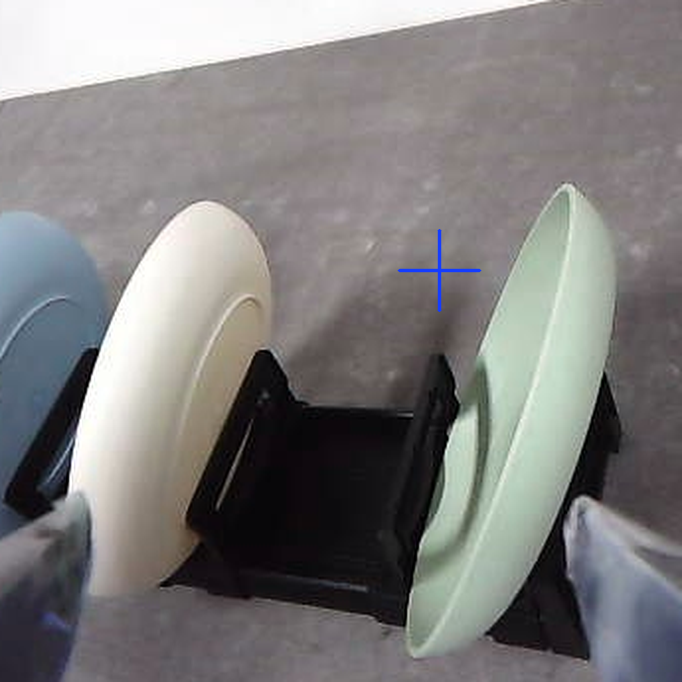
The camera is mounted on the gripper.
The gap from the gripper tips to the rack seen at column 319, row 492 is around 36 centimetres.
